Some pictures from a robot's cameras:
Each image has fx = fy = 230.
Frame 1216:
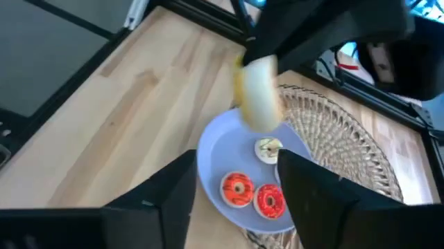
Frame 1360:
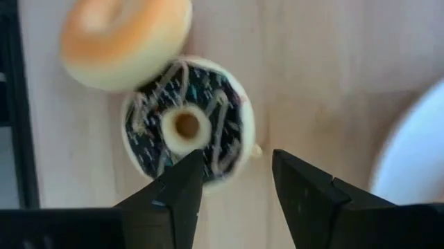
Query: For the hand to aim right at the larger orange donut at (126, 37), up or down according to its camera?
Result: up
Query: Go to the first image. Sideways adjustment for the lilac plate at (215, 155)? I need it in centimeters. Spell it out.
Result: left by two centimetres
